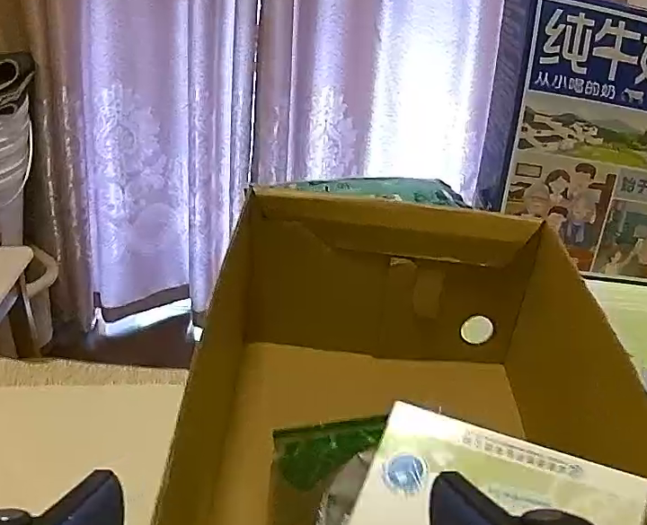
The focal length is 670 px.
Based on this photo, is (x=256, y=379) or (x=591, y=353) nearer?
(x=591, y=353)

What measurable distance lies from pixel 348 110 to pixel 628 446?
1337mm

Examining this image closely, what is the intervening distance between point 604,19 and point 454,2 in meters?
0.978

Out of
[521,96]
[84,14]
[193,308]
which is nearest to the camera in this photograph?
[521,96]

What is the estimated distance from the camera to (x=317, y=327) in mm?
503

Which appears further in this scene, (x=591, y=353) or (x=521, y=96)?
(x=521, y=96)

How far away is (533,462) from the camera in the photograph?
0.859 ft

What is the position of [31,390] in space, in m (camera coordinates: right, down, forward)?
(-0.400, 0.172, 0.849)

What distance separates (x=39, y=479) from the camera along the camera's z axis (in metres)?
0.717

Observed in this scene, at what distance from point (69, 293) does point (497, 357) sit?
139.2 cm

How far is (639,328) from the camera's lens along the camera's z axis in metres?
0.590

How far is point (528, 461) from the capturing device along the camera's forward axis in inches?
10.31

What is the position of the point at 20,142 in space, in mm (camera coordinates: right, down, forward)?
(-655, -274, 1348)

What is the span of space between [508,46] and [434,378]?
315 millimetres

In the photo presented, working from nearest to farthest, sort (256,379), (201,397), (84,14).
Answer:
(201,397) → (256,379) → (84,14)

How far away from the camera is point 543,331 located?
0.442m

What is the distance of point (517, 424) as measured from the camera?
45.6cm

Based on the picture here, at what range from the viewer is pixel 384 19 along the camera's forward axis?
4.823ft

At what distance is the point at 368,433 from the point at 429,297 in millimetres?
139

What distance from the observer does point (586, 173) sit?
0.609 metres

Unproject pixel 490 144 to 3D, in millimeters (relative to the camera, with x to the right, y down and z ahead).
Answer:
(163, -116, 638)

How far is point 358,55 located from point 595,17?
101.0cm

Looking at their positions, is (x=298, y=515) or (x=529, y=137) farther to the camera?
(x=529, y=137)
